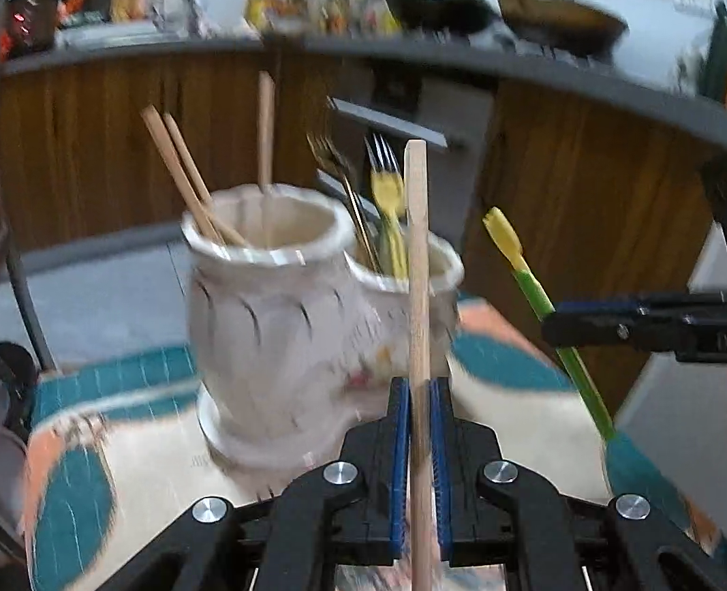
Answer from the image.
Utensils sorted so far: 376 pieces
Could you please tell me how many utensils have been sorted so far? So far, 376 pieces have been sorted.
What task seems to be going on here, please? Sorting utensils into a holder
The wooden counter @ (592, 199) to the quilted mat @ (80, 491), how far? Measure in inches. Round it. Looks like 26 inches.
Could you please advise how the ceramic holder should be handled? Gently, since it could break
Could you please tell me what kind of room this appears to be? A kitchen
